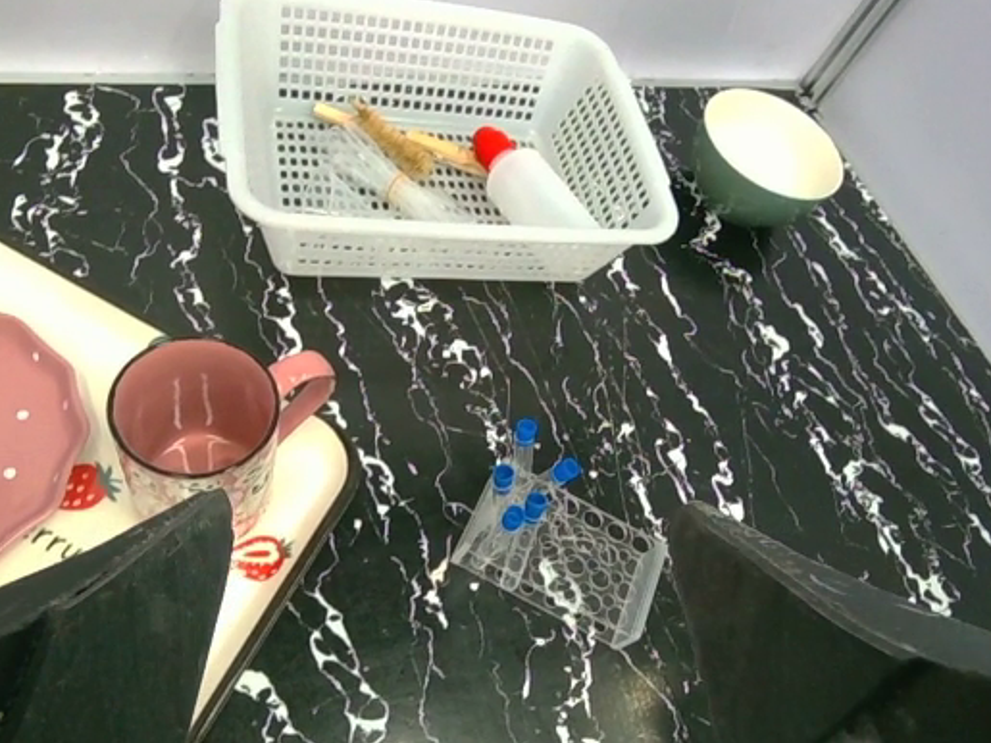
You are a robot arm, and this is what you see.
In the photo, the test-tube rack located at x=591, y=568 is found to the right of the gripper.
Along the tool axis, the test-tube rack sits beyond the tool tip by 183mm.
